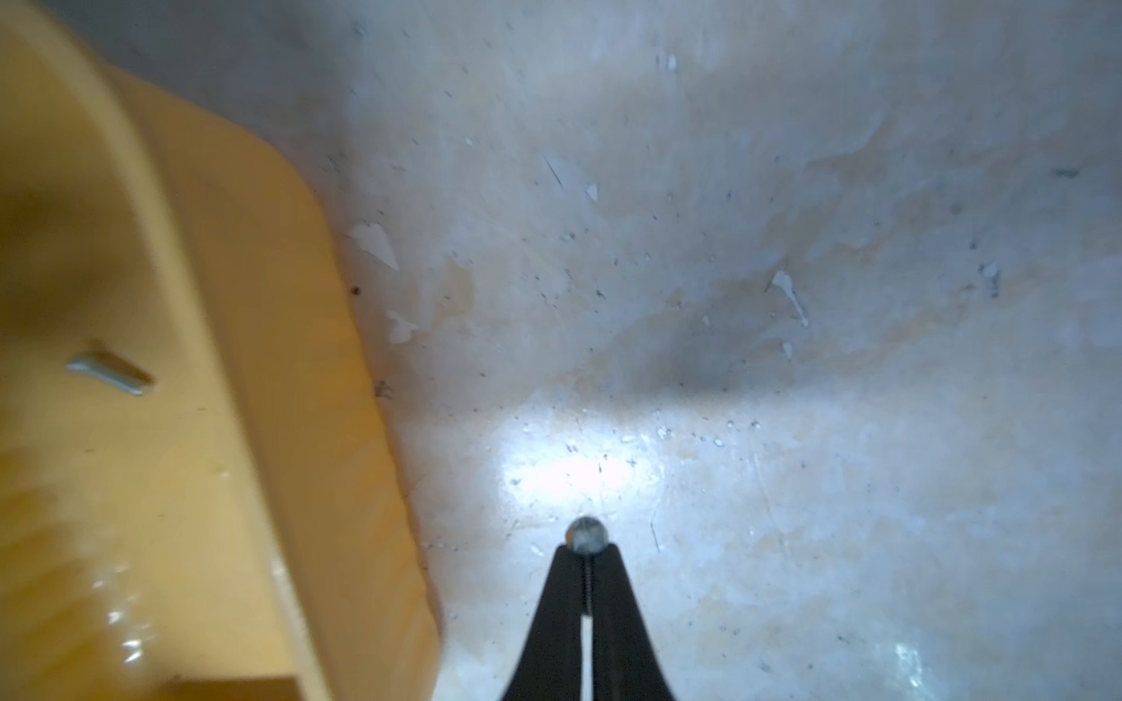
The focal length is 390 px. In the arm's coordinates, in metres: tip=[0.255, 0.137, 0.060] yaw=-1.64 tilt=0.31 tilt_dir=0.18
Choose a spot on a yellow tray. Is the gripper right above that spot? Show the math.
Yellow tray: at (208, 548)
Spot straight below the gripper: (580, 464)
Gap right in the image ≈ -0.155 m
Gap up in the image ≈ -0.040 m
Image right, in the arm's axes = (cos(yaw), sin(yaw)) = (cos(-1.64), sin(-1.64)) = (-0.069, -0.998)
Image up, in the arm's axes = (-sin(yaw), cos(yaw)) = (0.998, -0.069)
Move = gap right * image right + gap up * image up = -0.155 * (-0.069, -0.998) + (-0.040) * (0.998, -0.069) = (-0.029, 0.157) m
New position = tip + move = (0.255, 0.137) + (-0.029, 0.157) = (0.226, 0.294) m
Length of the move = sqrt((-0.029)^2 + 0.157^2) = 0.160 m
Lined up (within 0.02 m)? 0.160 >= 0.02, so no
